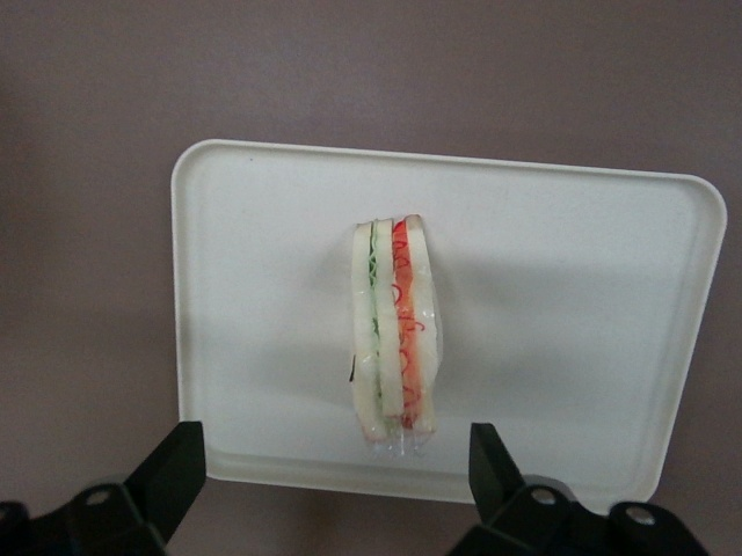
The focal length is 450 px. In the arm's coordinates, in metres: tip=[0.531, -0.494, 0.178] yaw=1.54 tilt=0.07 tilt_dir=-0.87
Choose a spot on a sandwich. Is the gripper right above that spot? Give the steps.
Sandwich: at (392, 337)
Where the gripper would land: (360, 342)
Error right in the picture: about 0.018 m
Error up in the picture: about 0.004 m
Picture right, in the arm's axes = (cos(yaw), sin(yaw)) = (cos(1.54), sin(1.54)) = (0.031, 1.000)
Picture up, in the arm's axes = (-sin(yaw), cos(yaw)) = (-1.000, 0.031)
Move = error right * picture right + error up * picture up = 0.018 * (0.031, 1.000) + 0.004 * (-1.000, 0.031) = (-0.003, 0.018) m
Target = tip + move = (0.531, -0.494) + (-0.003, 0.018) = (0.528, -0.476) m
Distance to move = sqrt((-0.003)^2 + 0.018^2) = 0.018 m
Lined up (within 0.02 m)? 0.018 < 0.02, so yes
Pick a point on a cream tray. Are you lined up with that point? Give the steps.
Cream tray: at (557, 324)
Where the gripper would land: (360, 342)
Error right in the picture: about 0.137 m
Error up in the picture: about -0.014 m (measured parallel to the ground, though from here the point appears above the landing spot)
Picture right, in the arm's axes = (cos(yaw), sin(yaw)) = (cos(1.54), sin(1.54)) = (0.031, 1.000)
Picture up, in the arm's axes = (-sin(yaw), cos(yaw)) = (-1.000, 0.031)
Move = error right * picture right + error up * picture up = 0.137 * (0.031, 1.000) + (-0.014) * (-1.000, 0.031) = (0.018, 0.137) m
Target = tip + move = (0.531, -0.494) + (0.018, 0.137) = (0.549, -0.357) m
Distance to move = sqrt(0.018^2 + 0.137^2) = 0.138 m
Lined up (within 0.02 m)? 0.138 >= 0.02, so no
